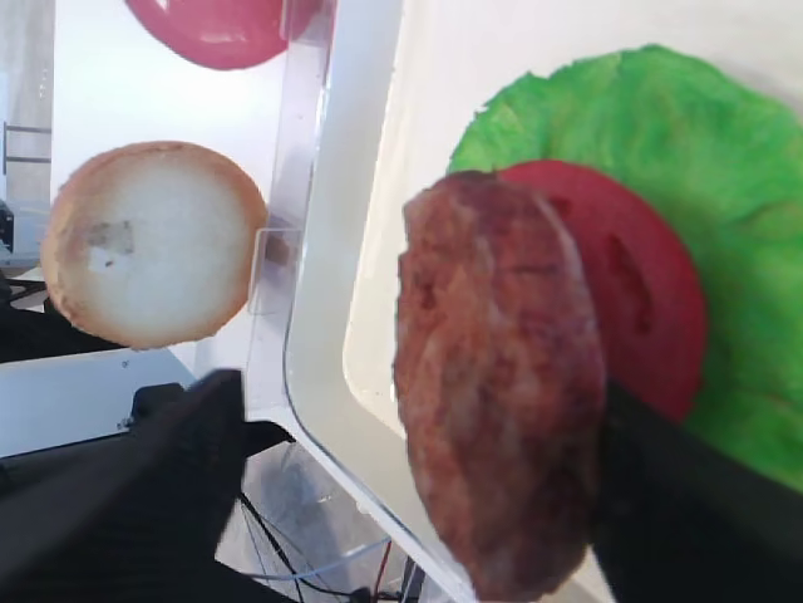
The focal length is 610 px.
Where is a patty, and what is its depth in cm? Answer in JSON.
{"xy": [502, 391], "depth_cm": 10.0}
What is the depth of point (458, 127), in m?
0.214
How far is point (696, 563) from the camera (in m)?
0.073
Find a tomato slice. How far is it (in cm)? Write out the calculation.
Pixel: (646, 308)
Opposite edges: (567, 163), (693, 397)
Apparent span = √((693 - 567)² + (397 - 163)²) = 266 px
Physical span ≈ 6.1 cm
Depth = focal length · physical span / apparent span = 610 · 6.1 / 266 = 14.0 cm
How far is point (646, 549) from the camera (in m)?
0.087
